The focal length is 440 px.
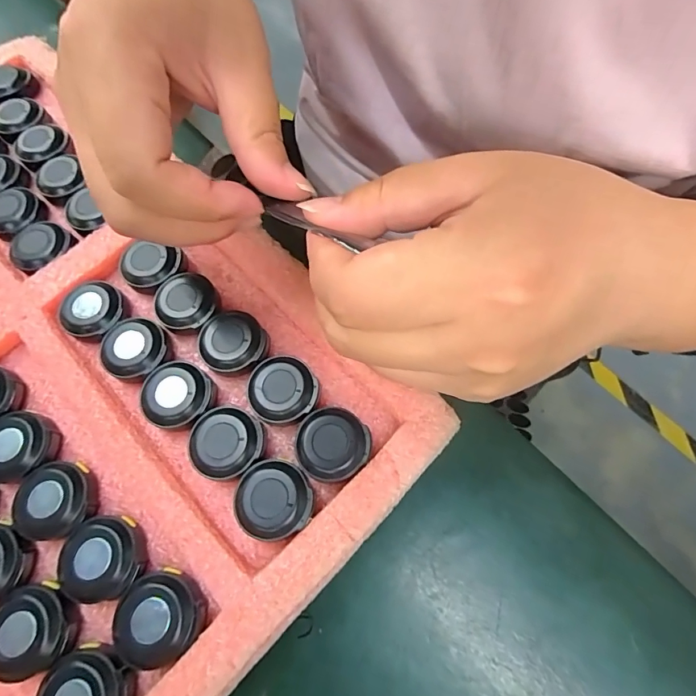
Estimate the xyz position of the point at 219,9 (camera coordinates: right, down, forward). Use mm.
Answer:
(-43, -113, 141)

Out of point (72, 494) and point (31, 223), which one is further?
point (31, 223)

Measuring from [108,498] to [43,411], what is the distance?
55 mm

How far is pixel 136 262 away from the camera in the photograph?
8.53 inches

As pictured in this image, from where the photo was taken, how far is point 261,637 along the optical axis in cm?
16.1

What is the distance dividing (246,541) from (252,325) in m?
0.090

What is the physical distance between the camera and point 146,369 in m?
0.200

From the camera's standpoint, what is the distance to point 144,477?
0.183 m

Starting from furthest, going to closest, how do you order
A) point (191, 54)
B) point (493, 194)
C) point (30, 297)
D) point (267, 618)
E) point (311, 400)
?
point (30, 297), point (311, 400), point (267, 618), point (191, 54), point (493, 194)

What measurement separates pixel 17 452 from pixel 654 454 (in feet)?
3.320

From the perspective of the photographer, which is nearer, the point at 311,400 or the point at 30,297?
the point at 311,400

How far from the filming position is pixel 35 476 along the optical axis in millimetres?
187

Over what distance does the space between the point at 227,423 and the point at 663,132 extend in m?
0.202

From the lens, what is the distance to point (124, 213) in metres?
0.145

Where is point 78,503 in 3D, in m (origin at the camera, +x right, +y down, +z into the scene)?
(-0.108, 0.062, 0.182)

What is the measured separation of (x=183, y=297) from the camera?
0.208 m

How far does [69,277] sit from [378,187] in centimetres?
17.0

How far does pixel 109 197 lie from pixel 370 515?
0.145 meters

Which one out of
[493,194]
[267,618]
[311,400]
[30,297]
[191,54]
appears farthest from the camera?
[30,297]

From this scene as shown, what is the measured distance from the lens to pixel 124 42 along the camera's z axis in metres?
0.123

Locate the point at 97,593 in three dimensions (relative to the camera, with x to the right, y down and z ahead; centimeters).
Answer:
(-9.2, 9.0, 16.9)

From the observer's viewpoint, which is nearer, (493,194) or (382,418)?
(493,194)

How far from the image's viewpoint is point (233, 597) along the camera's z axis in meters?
0.165
